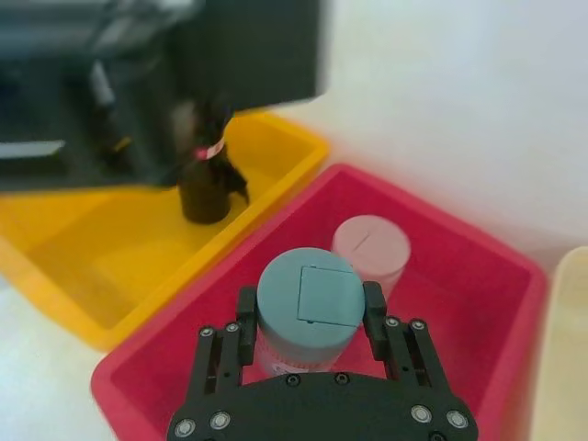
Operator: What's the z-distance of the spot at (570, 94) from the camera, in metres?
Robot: Approx. 0.222 metres
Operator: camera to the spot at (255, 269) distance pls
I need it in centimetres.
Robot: Approx. 26.6 centimetres
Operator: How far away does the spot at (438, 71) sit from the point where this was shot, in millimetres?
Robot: Approx. 261 millimetres
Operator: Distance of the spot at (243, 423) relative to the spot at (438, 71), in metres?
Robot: Approx. 0.259 metres
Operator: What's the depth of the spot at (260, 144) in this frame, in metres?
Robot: Approx. 0.380 metres
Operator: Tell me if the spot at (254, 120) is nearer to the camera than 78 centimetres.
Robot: Yes
